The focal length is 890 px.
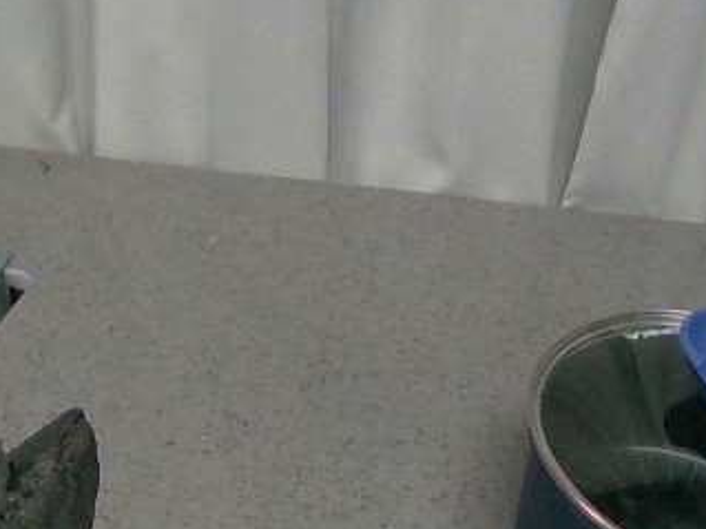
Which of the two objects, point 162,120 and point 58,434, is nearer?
point 58,434

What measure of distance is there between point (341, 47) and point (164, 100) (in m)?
0.15

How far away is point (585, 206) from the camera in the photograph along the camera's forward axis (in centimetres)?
72.2

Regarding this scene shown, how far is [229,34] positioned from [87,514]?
624mm

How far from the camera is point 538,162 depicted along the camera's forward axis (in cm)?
70.0

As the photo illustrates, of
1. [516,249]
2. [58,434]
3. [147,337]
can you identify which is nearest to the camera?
[58,434]

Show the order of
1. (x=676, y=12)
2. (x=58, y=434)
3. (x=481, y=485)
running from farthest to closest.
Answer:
(x=676, y=12), (x=481, y=485), (x=58, y=434)

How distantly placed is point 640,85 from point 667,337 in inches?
11.05

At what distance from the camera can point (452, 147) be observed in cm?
71.0

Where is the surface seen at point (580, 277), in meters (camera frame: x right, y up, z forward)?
(0.166, -0.010, 0.637)

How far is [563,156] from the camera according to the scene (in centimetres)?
70.4

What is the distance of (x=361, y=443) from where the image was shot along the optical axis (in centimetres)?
48.2

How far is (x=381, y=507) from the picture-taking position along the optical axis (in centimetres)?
44.3

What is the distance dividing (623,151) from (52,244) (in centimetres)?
43.6

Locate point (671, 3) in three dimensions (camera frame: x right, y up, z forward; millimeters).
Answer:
(223, 182, 612)

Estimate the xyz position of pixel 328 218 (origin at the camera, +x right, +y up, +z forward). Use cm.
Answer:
(-1.8, 3.6, 69.4)

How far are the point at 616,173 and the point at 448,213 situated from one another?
0.449ft

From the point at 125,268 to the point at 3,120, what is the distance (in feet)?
0.77

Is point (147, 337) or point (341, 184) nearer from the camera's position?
point (147, 337)

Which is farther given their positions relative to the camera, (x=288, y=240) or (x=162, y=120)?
(x=162, y=120)

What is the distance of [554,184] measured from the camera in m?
0.72

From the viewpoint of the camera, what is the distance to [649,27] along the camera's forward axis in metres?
0.62

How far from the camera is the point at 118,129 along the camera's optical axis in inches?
29.49
